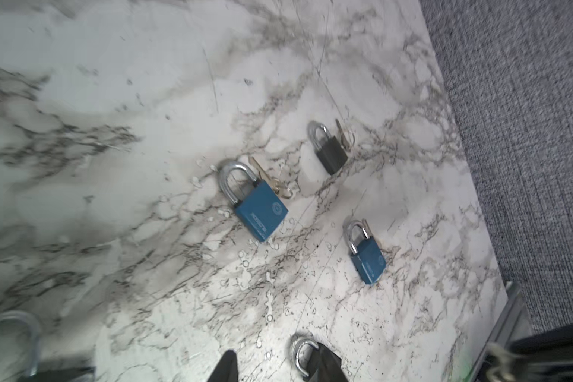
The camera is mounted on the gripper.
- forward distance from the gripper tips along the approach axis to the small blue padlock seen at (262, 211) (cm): 12
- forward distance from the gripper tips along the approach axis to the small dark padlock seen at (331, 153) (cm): 20
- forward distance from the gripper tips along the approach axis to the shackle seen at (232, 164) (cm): 14
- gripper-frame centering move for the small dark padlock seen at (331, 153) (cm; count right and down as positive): [6, -3]
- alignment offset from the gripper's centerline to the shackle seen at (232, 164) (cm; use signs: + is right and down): [-3, -4]
